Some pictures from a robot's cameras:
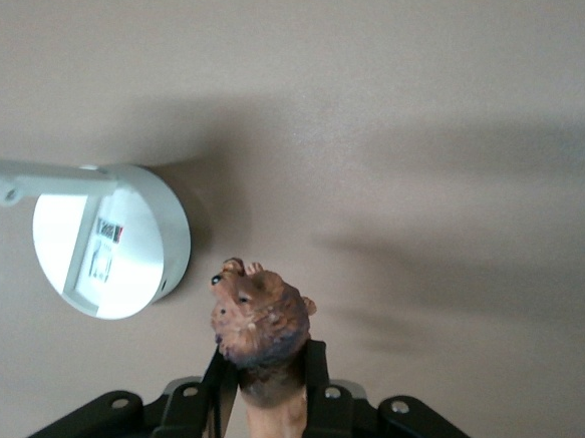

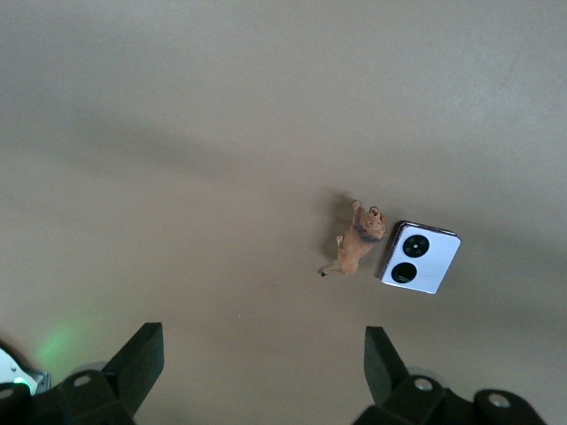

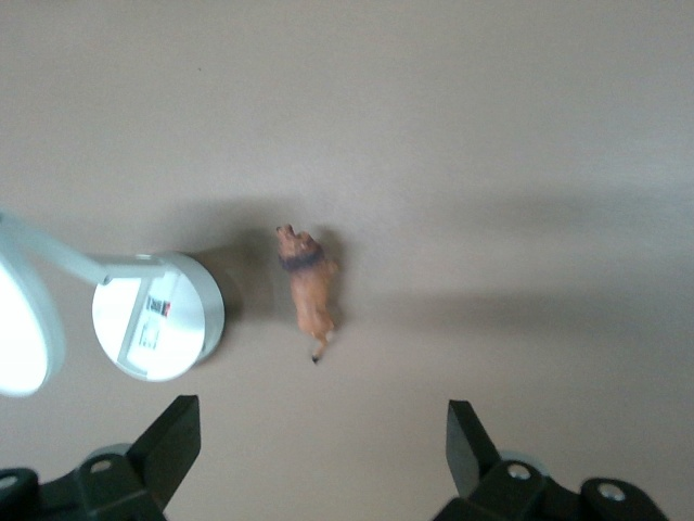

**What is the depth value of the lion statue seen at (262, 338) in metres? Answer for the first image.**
Approximately 0.127 metres.

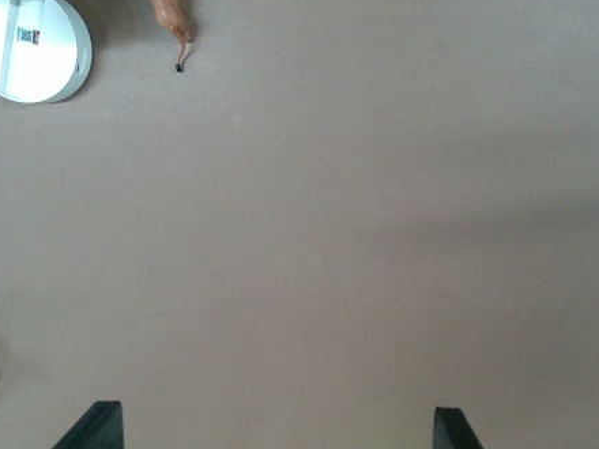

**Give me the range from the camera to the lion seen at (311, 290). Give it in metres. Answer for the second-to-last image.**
Approximately 0.331 metres.

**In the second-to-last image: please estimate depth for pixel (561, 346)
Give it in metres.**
Approximately 0.356 metres.

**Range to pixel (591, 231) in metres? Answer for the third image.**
Approximately 0.341 metres.

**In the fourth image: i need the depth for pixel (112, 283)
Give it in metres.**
Approximately 0.642 metres.

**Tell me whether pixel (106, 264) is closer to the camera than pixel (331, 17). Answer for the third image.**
Yep.

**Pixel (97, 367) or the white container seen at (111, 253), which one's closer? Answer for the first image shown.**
The white container seen at (111, 253).

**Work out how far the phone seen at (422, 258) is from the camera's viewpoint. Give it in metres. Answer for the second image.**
Approximately 0.420 metres.

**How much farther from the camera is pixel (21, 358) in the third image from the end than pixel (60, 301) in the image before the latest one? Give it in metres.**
0.113 metres.

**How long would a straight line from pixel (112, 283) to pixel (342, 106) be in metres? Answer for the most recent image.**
Approximately 0.345 metres.

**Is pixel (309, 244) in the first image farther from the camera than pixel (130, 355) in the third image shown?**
Nope.

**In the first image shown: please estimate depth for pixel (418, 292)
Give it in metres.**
Approximately 0.265 metres.

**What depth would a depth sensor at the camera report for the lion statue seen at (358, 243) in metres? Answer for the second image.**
Approximately 0.377 metres.

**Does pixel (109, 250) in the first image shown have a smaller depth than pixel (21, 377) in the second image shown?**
Yep.

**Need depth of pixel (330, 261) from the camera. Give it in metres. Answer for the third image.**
Approximately 0.382 metres.

